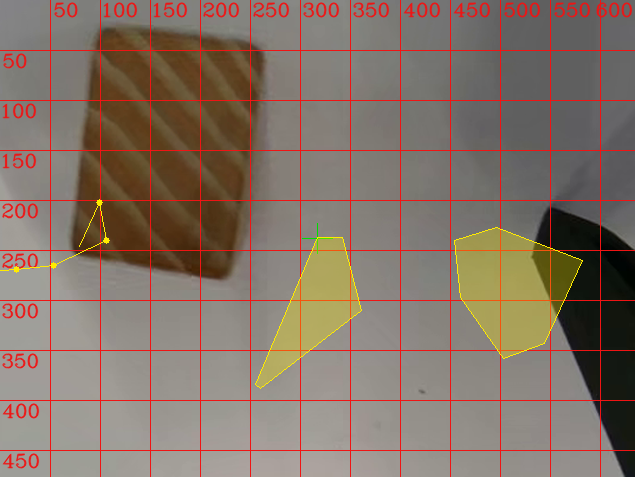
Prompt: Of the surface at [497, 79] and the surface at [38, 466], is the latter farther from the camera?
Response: Yes.

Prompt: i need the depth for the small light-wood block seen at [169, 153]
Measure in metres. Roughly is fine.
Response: Looks like 0.11 meters.

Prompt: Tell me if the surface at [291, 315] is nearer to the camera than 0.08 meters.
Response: No.

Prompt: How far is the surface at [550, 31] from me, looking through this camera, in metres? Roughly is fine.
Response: The depth is 0.11 meters.

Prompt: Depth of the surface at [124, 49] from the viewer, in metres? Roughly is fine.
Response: It's about 0.11 meters away.

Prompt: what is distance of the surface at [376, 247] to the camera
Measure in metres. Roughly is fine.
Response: Roughly 0.15 meters.

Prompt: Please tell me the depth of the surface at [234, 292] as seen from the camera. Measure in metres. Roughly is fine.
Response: Somewhere near 0.17 meters.

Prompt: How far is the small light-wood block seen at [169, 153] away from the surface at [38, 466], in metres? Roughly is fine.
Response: Around 0.22 meters.

